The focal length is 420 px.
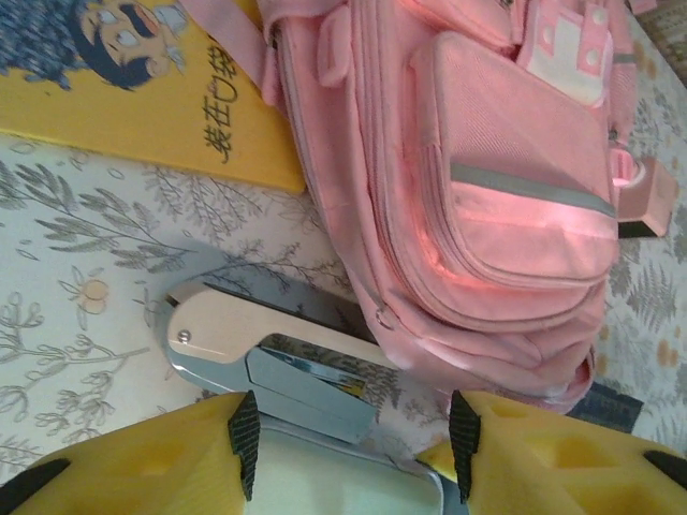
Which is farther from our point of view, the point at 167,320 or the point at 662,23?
the point at 662,23

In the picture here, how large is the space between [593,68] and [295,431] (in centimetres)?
36.4

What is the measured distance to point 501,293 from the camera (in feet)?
0.844

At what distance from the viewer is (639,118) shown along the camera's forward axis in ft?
1.785

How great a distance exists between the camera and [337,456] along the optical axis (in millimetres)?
247

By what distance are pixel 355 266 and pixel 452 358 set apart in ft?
0.238

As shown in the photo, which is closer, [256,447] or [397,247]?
[256,447]

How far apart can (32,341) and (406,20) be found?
0.837 ft

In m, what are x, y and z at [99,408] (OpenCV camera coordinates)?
(-0.129, 0.078, 0.215)

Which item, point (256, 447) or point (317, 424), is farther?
point (317, 424)

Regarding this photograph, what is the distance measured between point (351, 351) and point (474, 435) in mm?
177

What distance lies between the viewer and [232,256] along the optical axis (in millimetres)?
252

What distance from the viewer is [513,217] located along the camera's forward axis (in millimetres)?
233

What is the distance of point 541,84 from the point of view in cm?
30.3

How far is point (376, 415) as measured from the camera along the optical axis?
0.314m

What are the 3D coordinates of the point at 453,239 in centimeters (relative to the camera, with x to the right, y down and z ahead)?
(5.5, -0.9, 21.5)

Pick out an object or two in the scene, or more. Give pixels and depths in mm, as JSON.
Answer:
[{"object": "pale green case", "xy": [344, 472], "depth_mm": 244}, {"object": "yellow book", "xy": [140, 96], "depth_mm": 212}]

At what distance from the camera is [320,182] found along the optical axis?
22.9 cm
